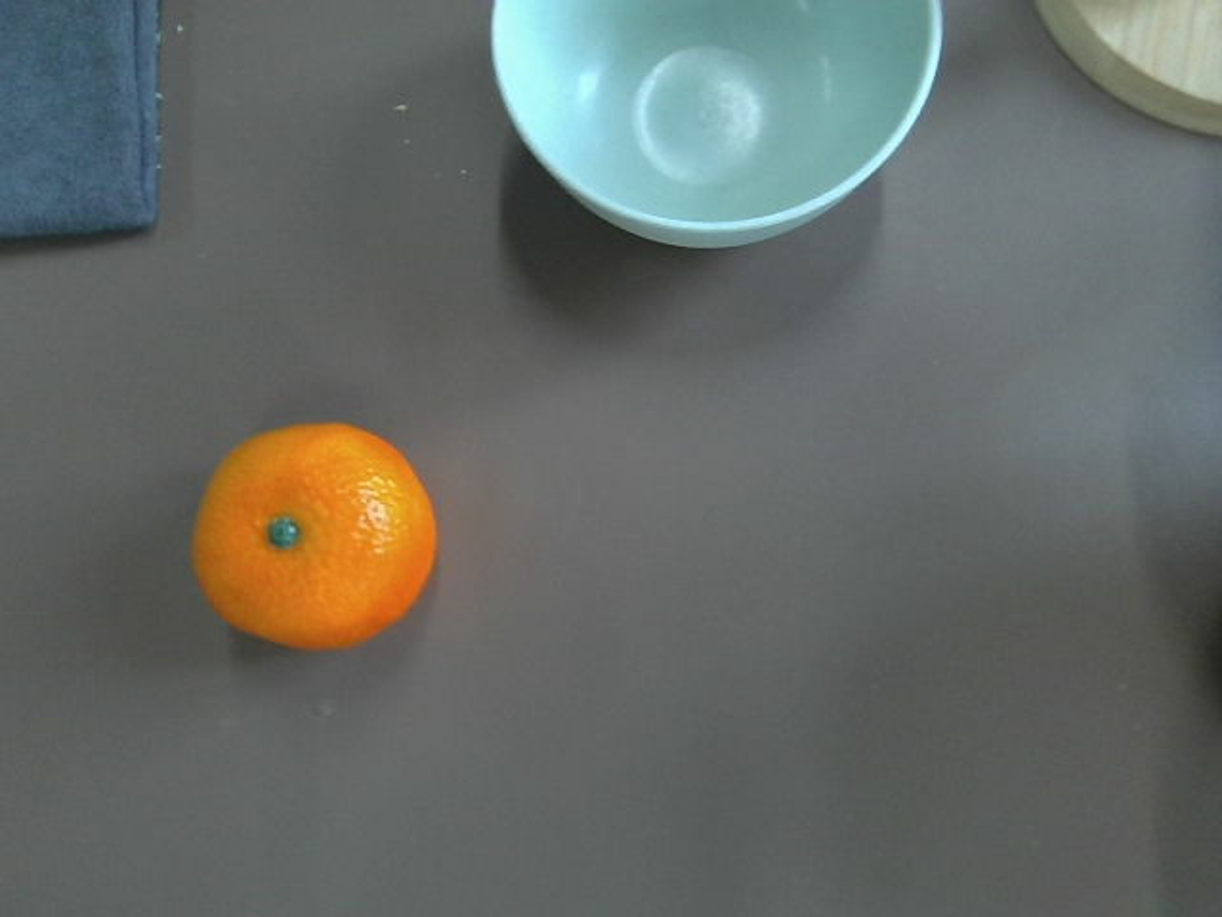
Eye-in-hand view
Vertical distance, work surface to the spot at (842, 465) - 0cm
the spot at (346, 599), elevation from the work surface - 5cm
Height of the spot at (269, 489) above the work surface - 5cm
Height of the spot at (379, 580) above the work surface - 4cm
